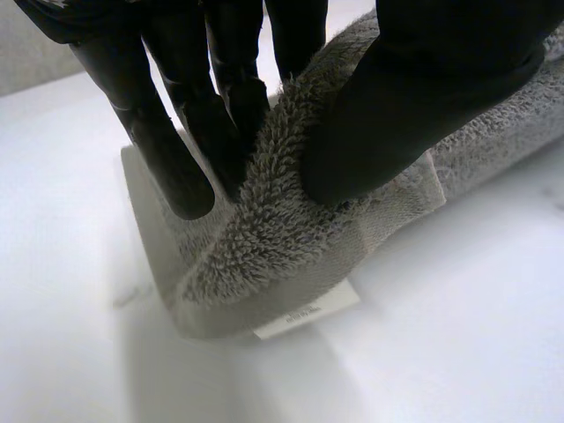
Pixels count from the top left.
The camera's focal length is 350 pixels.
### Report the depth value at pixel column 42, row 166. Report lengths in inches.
Close to 15.0 inches.

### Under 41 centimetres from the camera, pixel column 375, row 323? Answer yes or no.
Yes

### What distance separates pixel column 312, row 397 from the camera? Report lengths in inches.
8.0 inches.

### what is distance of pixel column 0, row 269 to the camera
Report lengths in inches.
Pixel column 0, row 269 sits about 10.8 inches away.

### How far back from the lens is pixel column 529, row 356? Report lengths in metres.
Its depth is about 0.206 metres.

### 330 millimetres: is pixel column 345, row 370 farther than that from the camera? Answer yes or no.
No

